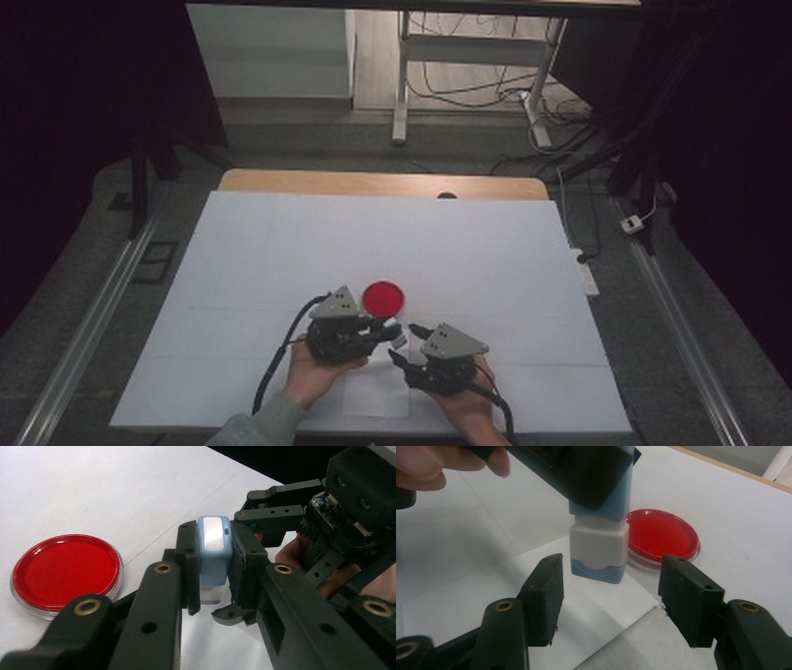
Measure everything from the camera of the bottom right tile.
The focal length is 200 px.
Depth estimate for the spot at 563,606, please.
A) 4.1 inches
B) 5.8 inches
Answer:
B
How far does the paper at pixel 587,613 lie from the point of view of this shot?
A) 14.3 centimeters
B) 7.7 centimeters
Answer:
A
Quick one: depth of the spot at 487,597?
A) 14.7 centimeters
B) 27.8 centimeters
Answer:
A
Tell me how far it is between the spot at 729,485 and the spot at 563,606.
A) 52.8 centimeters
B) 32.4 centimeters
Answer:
B
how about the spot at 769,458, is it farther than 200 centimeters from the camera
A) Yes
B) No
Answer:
B
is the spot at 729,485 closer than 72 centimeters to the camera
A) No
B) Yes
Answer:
B
